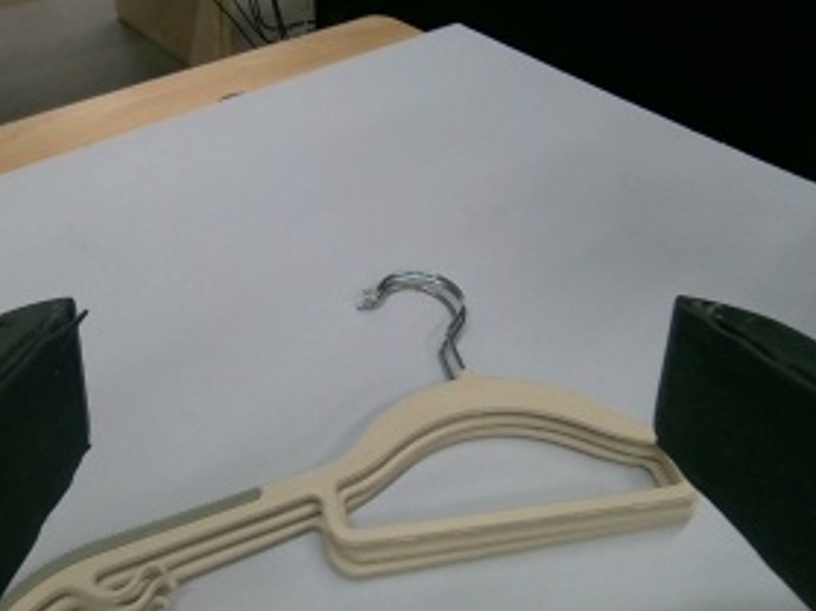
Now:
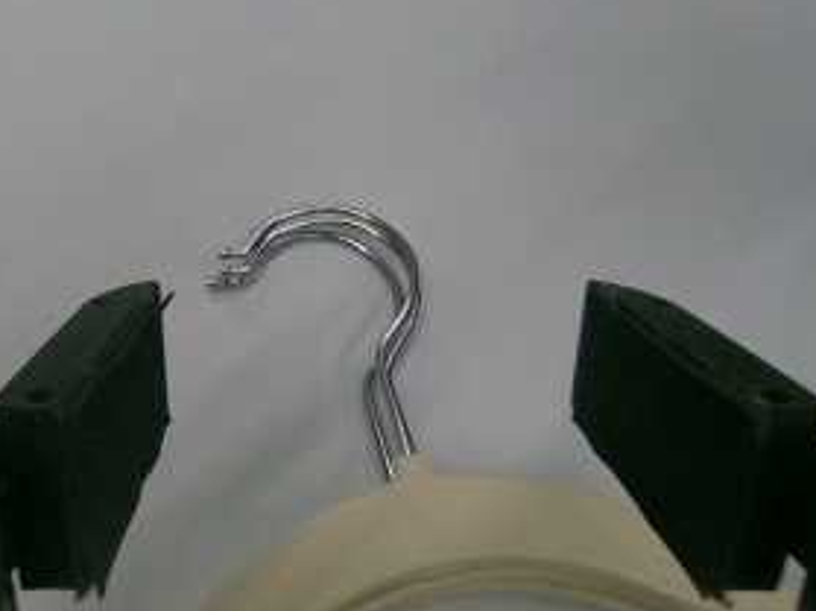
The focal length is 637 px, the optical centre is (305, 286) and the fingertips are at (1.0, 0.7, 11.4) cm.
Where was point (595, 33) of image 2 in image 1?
[564, 187]
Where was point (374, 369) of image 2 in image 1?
[444, 344]
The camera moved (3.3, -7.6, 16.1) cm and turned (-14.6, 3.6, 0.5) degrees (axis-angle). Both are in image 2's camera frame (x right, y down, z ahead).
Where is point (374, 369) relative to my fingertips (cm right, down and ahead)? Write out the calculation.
Same point in image 1: (444, 344)
Lens distortion: small
Corrected for the turn = (444, 344) rotated by (14.6, -3.6, -0.5) degrees = (403, 180)
Shift in y = 180 − 369 = -189 px
Pixels from centre = 180 − 286 = -106 px
Depth = (focal length × move down − pixels from centre × move ahead) ÷ shift = (637 × (-7.6) − (-106) × 16.1) ÷ (-189) = (-4841.2 − (-1706.6)) ÷ (-189) = -3134.6 ÷ (-189) = 16.6 cm
Right of the camera = (x − centre x) × depth ÷ focal length = (374 − 305) × 16.6 ÷ 637 = 1.8 cm
Down from the camera = (y − centre y) × depth ÷ focal length = (369 − 286) × 16.6 ÷ 637 = 2.2 cm
Offset = (right, down, depth) − fingertips = (1.8, 2.2, 16.6) − (1.0, 0.7, 11.4) = (0.8, 1.5, 5.2) cm
Between the fingers? no
